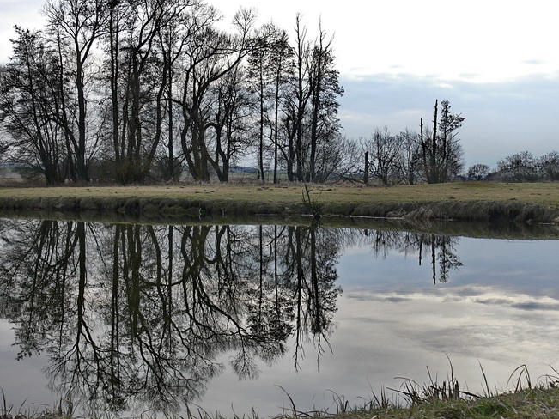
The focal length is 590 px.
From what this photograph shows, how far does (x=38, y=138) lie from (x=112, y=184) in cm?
927

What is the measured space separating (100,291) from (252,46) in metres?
31.1

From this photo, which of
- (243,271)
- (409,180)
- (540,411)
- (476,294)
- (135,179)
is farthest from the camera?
(409,180)

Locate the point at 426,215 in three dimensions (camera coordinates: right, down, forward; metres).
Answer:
(5.20, 0.23, 20.93)

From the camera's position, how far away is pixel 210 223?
789 inches

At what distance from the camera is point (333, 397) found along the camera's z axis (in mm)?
4910

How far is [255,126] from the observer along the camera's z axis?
42328mm

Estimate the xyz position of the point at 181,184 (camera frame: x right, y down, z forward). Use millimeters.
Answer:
(-5875, -1519, 35160)

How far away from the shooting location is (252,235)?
17.4m

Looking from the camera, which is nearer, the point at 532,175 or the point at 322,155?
the point at 532,175

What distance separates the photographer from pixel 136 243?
15317mm

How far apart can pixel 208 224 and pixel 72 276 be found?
887cm

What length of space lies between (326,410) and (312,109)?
36758 mm

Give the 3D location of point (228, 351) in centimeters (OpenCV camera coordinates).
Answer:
(-56, 157, 646)

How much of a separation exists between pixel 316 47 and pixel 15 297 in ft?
112

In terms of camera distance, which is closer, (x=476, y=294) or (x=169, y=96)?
(x=476, y=294)

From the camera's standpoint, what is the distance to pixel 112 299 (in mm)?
9060

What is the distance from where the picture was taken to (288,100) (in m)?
41.8

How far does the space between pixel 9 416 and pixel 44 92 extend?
4035 centimetres

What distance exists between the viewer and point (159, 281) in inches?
418

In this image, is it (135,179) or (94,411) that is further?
(135,179)

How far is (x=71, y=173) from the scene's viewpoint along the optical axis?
4224cm

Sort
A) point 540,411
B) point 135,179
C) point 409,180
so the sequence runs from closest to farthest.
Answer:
point 540,411 → point 135,179 → point 409,180
